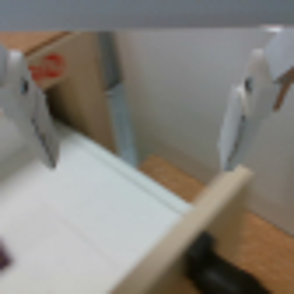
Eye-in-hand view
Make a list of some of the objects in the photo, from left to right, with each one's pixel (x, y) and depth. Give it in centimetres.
1. open white drawer: [89, 225], 31.6 cm
2. black drawer handle: [211, 274], 23.5 cm

